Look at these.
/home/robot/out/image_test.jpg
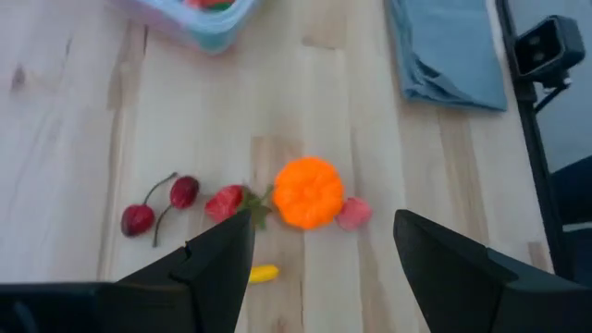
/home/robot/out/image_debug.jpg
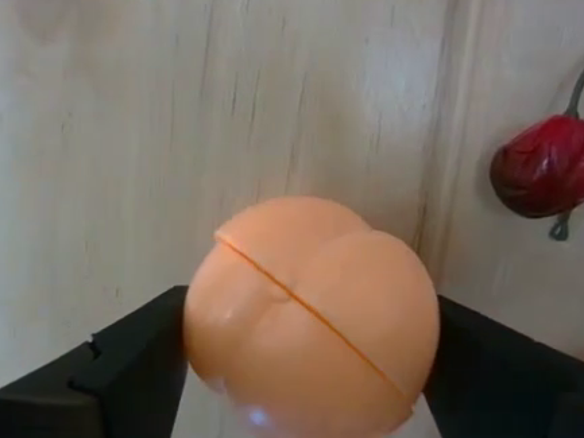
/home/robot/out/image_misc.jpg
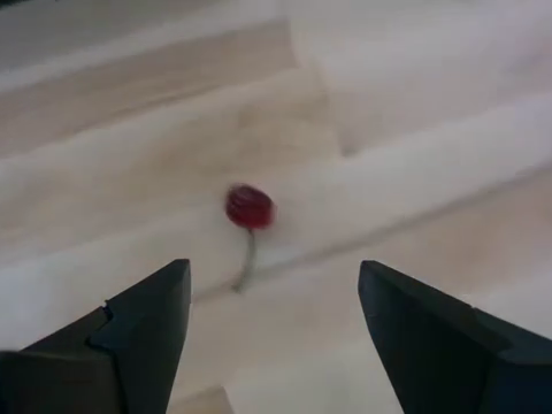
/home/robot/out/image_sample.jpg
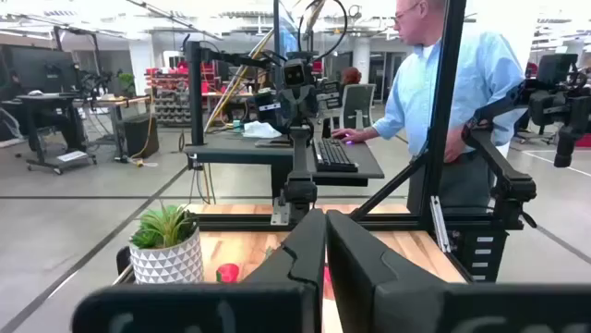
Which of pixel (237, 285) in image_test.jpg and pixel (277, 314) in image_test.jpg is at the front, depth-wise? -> Pixel (237, 285) in image_test.jpg.
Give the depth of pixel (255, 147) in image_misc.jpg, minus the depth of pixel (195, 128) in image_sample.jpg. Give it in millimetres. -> -1055 mm.
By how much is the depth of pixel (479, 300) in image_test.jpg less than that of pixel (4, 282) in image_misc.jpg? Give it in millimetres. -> 87 mm.
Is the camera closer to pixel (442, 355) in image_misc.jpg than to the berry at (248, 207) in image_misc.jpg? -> Yes.
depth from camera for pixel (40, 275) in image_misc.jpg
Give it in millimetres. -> 153 mm.
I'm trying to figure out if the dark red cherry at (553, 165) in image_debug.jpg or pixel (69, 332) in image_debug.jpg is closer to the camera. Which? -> The dark red cherry at (553, 165) in image_debug.jpg.
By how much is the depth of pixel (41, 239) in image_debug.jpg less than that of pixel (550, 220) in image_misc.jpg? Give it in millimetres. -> 80 mm.
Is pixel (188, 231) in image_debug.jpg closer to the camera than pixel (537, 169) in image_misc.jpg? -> Yes.
